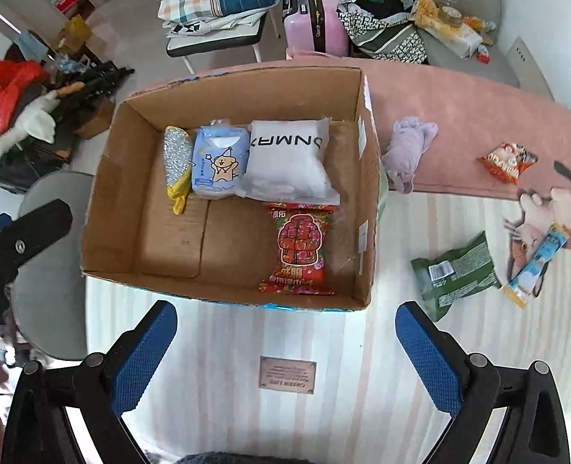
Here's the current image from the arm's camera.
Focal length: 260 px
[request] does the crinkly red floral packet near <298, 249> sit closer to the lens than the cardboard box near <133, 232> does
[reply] yes
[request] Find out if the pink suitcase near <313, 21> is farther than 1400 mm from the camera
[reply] no
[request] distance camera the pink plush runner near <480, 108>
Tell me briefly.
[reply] I'd estimate 312 mm.
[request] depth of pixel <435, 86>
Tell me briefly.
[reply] Looks like 330 mm.
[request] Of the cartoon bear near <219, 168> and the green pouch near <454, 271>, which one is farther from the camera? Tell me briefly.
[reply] It would be the cartoon bear.
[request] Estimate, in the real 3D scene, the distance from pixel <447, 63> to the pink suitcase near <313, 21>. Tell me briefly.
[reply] It's about 484 mm.
